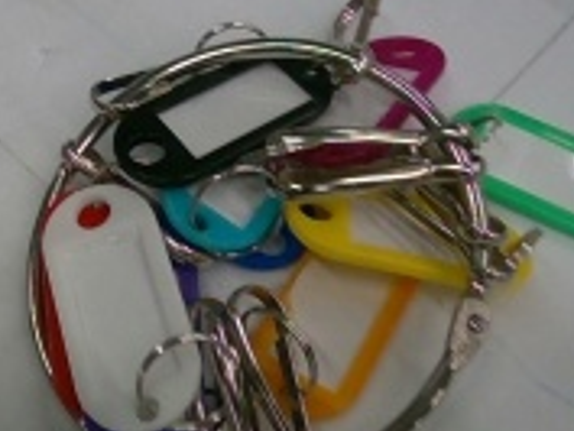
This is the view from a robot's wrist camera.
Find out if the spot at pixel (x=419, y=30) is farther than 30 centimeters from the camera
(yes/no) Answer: no
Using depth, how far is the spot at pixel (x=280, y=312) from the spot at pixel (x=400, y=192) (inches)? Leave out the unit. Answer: 1.2
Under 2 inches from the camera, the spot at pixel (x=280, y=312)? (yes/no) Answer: no
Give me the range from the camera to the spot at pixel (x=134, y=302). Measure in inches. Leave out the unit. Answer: 4.6
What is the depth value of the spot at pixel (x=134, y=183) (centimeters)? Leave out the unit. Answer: 13.1
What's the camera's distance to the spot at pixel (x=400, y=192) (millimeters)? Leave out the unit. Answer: 133
